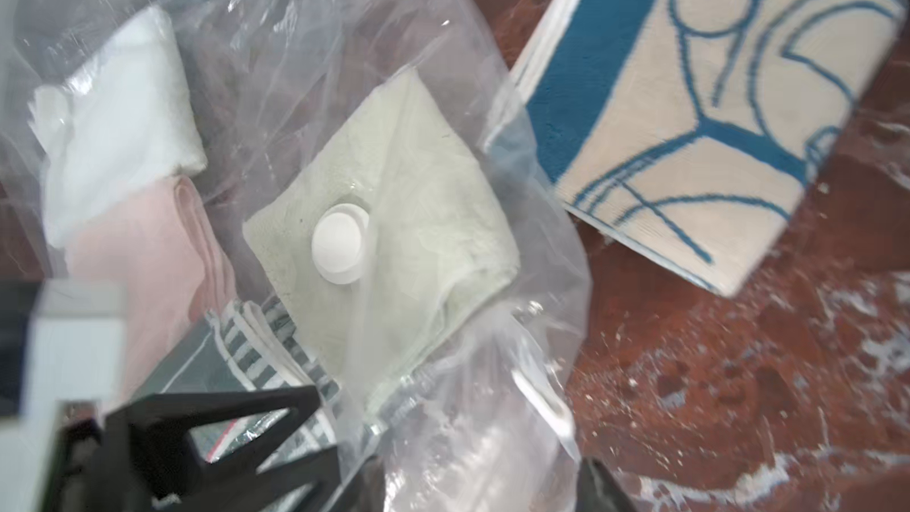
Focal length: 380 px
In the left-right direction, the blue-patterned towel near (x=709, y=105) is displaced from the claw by 13.5 cm to the right.
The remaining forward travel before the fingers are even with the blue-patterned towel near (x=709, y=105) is 18.1 cm.
